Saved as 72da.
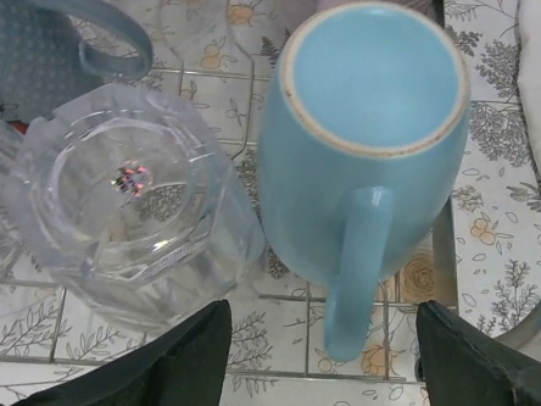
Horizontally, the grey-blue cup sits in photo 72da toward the left.
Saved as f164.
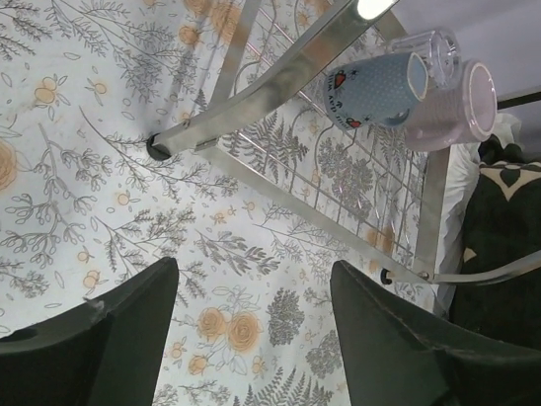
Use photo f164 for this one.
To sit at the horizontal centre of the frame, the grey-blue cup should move left.
